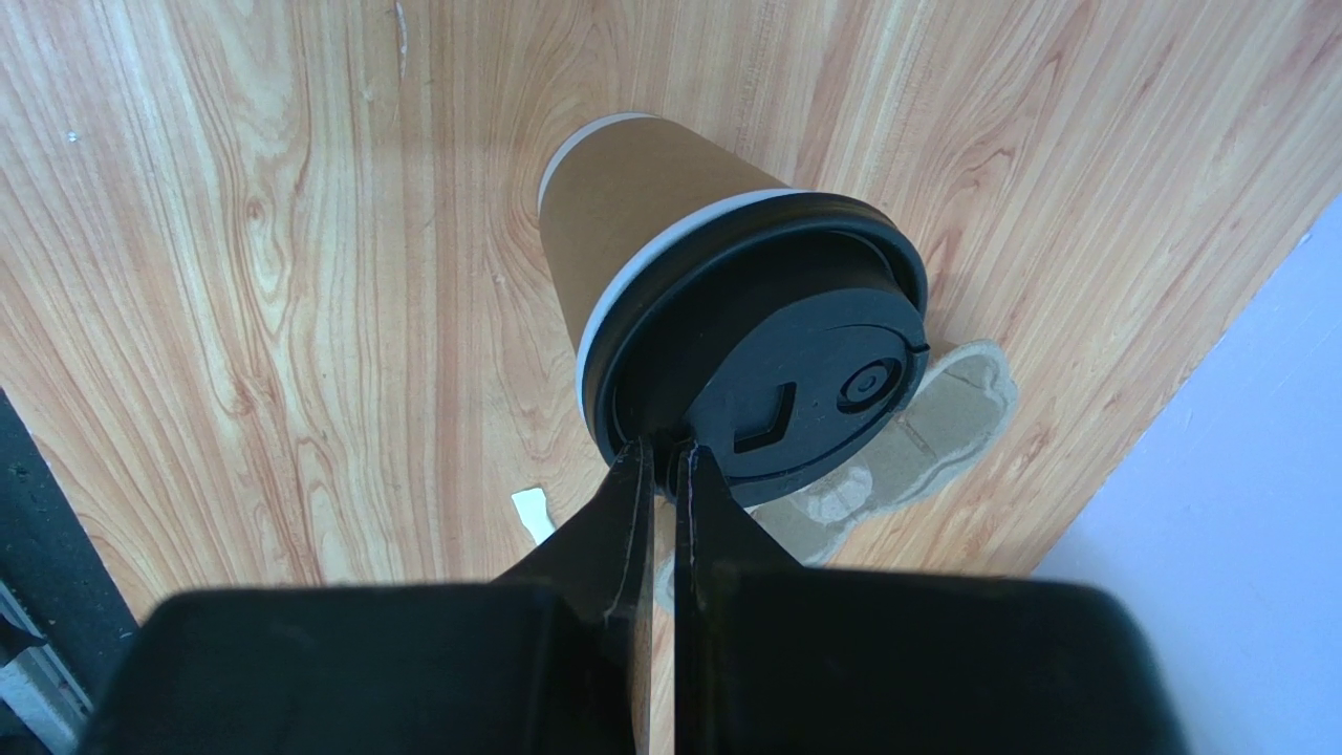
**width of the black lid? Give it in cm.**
7.3 cm

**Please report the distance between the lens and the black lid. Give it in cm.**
13.8 cm

